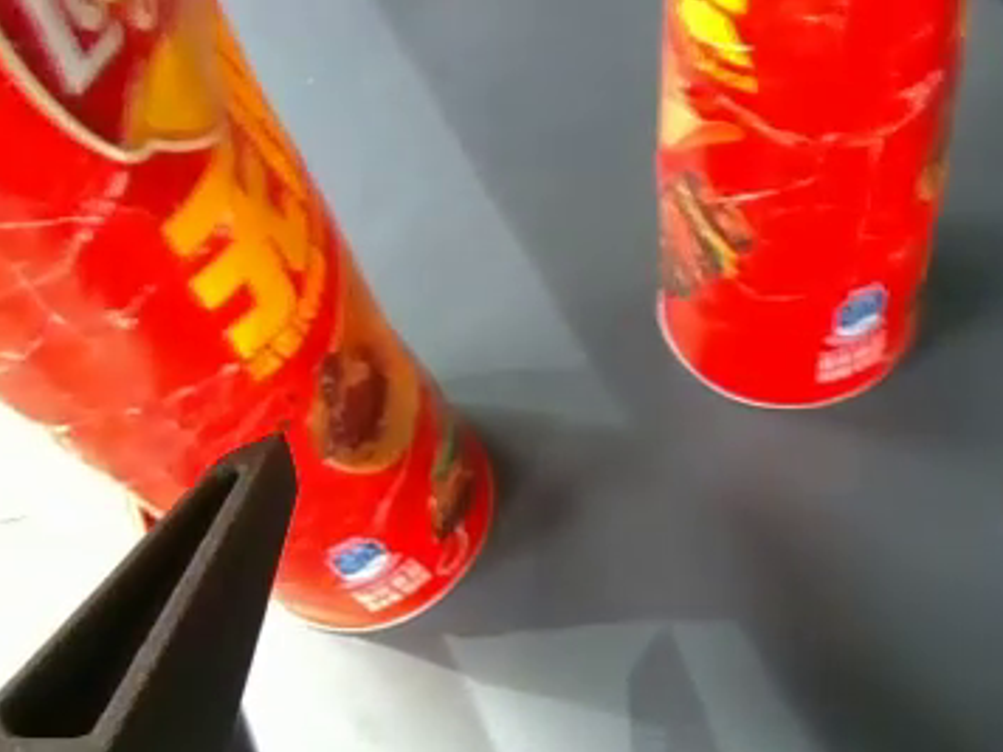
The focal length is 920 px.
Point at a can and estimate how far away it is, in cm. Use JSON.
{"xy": [807, 85], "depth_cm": 14.4}
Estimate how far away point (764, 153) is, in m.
0.160
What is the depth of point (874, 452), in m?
0.234
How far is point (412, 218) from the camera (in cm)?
28.3
